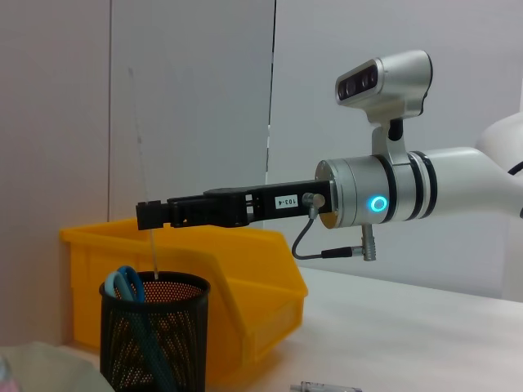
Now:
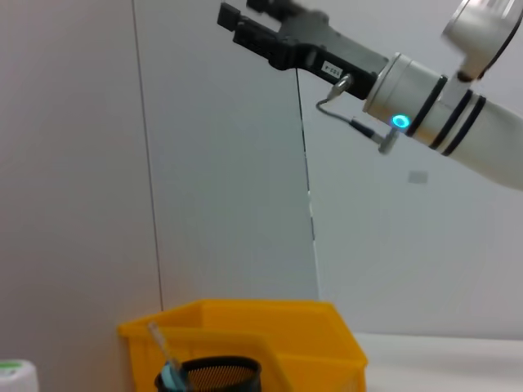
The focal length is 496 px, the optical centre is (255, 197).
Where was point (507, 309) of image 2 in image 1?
[438, 259]
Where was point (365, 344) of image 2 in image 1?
[301, 276]
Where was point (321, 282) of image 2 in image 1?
hidden
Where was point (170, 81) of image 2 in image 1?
out of view
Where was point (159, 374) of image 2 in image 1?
[104, 282]
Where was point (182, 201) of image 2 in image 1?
[141, 110]
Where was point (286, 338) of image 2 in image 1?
[232, 262]
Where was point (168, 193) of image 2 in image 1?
[127, 99]
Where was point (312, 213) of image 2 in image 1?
[269, 144]
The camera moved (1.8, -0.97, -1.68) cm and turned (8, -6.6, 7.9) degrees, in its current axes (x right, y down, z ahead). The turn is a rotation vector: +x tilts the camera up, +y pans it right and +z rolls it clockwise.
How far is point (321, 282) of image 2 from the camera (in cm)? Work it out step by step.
In image 1: hidden, so can't triangulate
Estimated depth ≈ 90.8 cm
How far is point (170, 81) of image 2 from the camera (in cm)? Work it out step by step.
In image 1: out of view, so can't triangulate
Estimated depth ≈ 63.5 cm
